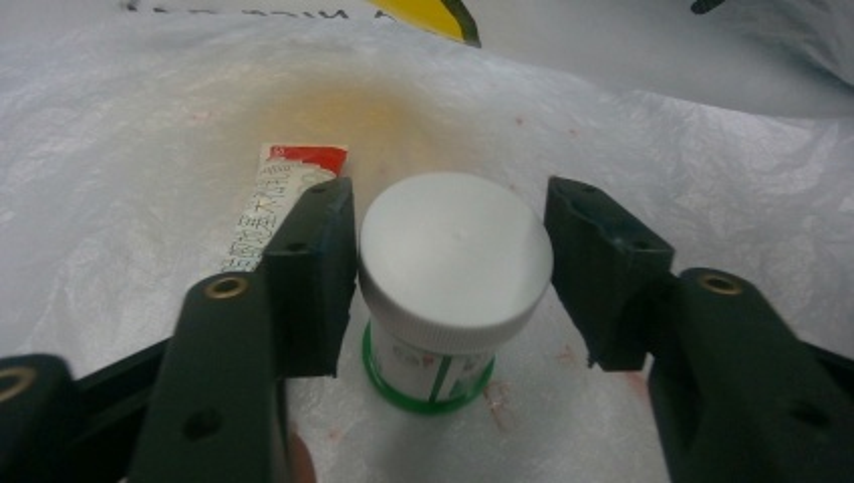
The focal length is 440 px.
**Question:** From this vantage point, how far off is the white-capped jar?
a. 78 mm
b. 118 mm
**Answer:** a. 78 mm

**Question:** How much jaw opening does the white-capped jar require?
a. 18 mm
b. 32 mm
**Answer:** b. 32 mm

